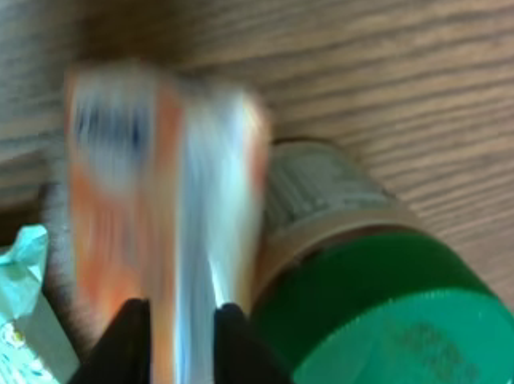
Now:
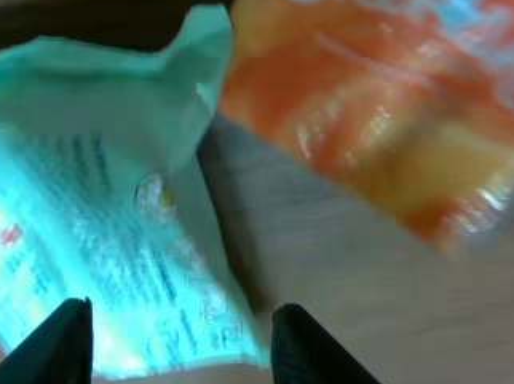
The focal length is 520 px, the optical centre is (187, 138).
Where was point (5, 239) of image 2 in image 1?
out of view
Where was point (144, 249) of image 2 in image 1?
[14, 372]
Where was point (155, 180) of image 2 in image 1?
[9, 327]
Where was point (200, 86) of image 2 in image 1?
[31, 266]
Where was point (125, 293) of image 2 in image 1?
out of view
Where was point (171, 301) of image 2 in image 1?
out of view
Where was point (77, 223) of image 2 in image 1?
out of view
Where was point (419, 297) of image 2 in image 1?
out of view
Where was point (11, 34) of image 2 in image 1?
out of view
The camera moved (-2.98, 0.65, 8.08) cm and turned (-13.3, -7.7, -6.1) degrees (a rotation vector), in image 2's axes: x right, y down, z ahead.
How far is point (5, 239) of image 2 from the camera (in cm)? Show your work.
Same point in image 1: out of view, so can't triangulate
Depth by eye ≈ 11.3 cm
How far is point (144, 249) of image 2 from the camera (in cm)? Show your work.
Same point in image 1: (14, 372)
Lens distortion: small
Without the rotation = (14, 372) rotated by (13.3, 7.7, 6.1) degrees = (82, 219)
Shift in x = 82 − 144 = -62 px
Pixels from centre = 82 − 187 = -105 px
Depth = (focal length × move right − pixels from centre × move ahead) / shift = (520 × (-2.98) − (-105) × 8.08) / (-62) = (-1549.6 − (-848.4)) / (-62) = -701.2 / (-62) = 11.3 cm
